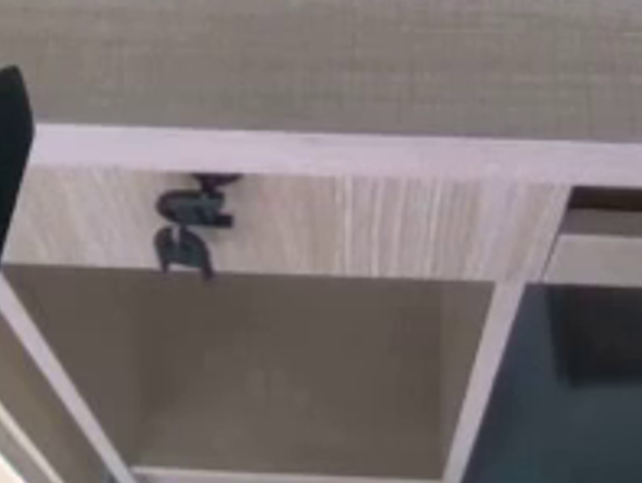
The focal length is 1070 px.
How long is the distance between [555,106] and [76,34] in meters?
0.176

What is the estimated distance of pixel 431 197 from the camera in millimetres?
436

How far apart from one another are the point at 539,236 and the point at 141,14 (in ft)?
0.626

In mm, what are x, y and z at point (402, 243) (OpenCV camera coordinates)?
(35, 1, 473)

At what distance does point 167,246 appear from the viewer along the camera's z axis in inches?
17.46

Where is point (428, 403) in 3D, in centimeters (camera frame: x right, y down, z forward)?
(9.3, 14.0, 95.3)

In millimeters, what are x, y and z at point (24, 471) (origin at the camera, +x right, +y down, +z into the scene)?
(-220, 170, 819)

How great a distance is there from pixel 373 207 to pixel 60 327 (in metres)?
0.309

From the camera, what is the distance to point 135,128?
0.375m

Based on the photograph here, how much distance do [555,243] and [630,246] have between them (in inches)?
1.28

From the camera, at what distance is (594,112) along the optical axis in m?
0.376

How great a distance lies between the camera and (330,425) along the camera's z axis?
94.3 centimetres

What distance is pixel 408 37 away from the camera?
1.288 ft

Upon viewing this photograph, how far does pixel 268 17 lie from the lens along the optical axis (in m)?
0.397

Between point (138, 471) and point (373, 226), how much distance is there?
0.548 meters

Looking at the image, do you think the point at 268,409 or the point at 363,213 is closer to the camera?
the point at 363,213

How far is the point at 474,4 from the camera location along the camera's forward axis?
399 mm

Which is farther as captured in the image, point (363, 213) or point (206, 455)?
point (206, 455)

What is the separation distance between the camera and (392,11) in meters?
0.398

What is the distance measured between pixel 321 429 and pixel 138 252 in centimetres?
50.4
